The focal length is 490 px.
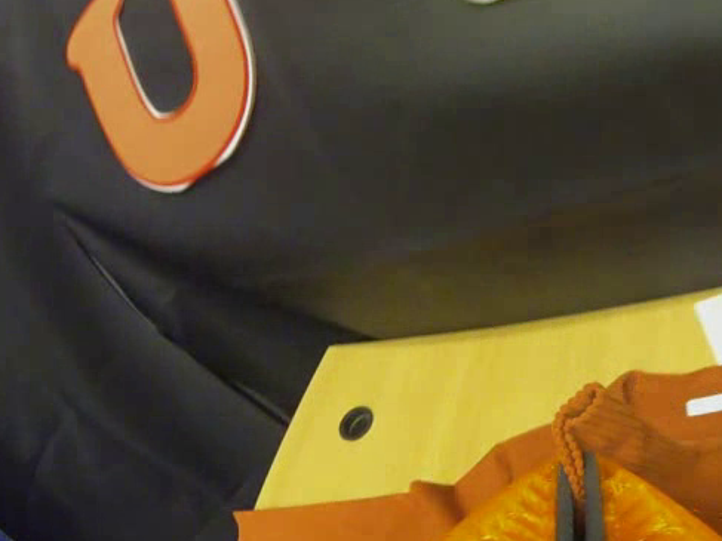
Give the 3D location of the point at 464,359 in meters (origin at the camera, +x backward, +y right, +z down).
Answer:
(-0.521, 0.112, 0.113)

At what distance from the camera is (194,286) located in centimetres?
60.2

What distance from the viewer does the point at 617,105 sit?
0.27 m

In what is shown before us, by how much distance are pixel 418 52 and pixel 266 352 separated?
0.50 m

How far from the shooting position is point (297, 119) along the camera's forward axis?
0.39 metres

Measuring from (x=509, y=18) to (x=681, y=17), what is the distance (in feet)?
0.37

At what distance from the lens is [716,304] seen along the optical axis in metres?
0.35

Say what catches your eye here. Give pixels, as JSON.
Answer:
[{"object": "cuff", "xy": [583, 417]}]

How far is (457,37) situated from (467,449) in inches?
15.82

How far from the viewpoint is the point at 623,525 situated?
0.08 m

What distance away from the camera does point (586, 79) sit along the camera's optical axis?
0.883 feet

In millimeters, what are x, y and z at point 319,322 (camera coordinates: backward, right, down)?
(-602, -55, 72)

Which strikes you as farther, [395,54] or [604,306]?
[604,306]

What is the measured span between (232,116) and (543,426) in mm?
414

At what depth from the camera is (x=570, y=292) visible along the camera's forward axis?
1.420 ft

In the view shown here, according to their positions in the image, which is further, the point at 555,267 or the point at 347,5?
the point at 555,267

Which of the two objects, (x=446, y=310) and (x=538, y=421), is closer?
(x=538, y=421)

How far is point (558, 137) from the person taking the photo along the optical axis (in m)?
0.31
